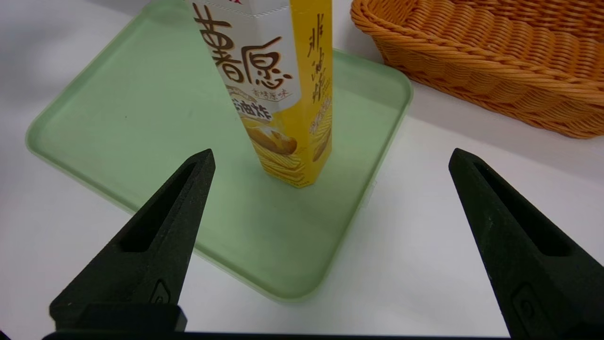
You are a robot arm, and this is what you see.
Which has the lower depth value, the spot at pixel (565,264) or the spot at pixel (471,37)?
It looks like the spot at pixel (565,264) is nearer.
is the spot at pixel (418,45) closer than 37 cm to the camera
Yes.
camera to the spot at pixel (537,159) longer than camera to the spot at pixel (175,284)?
Yes.
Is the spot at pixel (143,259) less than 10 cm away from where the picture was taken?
Yes.
